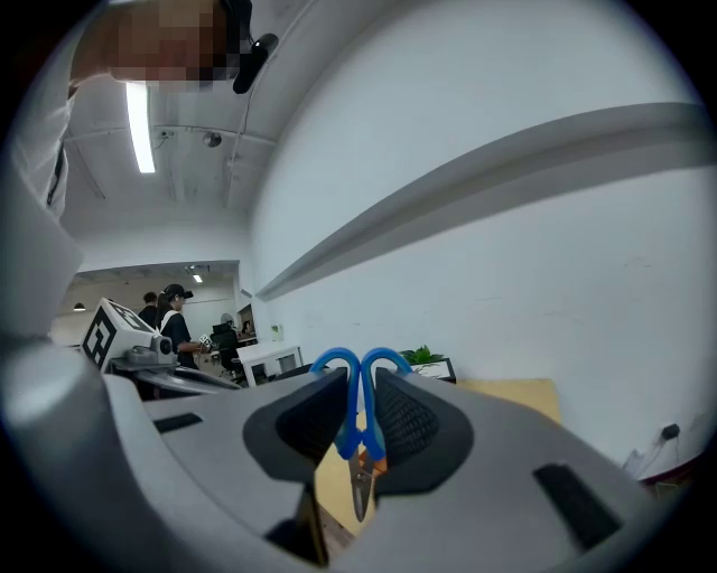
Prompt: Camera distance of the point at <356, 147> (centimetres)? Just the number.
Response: 70

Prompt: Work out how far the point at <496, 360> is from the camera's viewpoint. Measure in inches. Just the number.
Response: 20

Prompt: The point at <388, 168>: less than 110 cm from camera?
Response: yes

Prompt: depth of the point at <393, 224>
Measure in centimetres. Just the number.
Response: 78

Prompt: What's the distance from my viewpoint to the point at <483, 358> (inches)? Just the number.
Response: 21

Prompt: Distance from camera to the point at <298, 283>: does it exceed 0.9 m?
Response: yes

